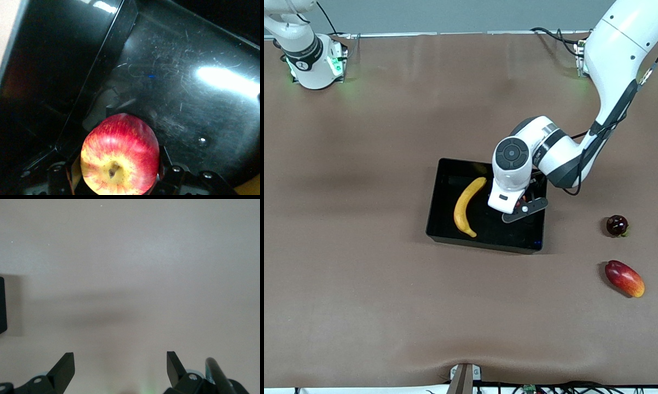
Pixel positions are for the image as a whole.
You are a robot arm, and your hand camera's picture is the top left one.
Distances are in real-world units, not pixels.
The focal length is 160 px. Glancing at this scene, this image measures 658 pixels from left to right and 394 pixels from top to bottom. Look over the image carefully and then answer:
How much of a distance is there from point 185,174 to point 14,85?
125mm

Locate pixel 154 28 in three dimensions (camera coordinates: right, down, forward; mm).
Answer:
(24, -74, 162)

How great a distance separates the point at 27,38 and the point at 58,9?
26 mm

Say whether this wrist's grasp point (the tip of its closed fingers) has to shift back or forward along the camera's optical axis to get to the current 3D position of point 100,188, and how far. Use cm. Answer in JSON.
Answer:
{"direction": "back", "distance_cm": 3.3}

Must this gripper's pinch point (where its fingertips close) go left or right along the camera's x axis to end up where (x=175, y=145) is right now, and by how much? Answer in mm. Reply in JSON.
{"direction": "right", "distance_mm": 61}

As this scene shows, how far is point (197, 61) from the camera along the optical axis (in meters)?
0.16

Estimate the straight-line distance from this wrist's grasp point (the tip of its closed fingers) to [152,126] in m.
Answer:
0.05

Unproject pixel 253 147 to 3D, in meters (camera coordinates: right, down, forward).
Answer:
(0.131, 0.052, 0.168)

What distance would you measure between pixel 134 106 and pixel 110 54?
0.06m

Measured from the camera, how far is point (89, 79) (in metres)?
0.18

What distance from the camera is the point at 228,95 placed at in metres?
0.16

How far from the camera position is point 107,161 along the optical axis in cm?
12.9

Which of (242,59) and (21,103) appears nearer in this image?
(21,103)

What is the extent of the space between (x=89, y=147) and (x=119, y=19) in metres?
0.13

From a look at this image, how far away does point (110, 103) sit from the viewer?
0.18m

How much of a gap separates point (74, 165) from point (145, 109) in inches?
3.61

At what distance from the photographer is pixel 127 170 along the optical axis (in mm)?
127

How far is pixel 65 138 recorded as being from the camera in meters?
0.20

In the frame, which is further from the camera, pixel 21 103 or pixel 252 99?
pixel 252 99

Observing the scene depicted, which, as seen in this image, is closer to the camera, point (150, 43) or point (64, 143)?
point (150, 43)

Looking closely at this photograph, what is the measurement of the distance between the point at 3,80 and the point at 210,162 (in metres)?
0.20

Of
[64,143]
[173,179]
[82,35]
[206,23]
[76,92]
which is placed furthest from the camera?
[64,143]

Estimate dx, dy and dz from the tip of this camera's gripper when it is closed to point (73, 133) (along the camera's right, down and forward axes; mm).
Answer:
(-63, -19, 35)

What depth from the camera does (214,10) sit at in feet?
0.44

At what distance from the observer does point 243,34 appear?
0.480ft

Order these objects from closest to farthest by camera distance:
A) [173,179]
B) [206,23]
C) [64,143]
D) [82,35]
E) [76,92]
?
[173,179]
[82,35]
[206,23]
[76,92]
[64,143]

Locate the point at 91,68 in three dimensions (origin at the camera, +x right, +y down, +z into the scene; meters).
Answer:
(-0.045, -0.035, 0.180)
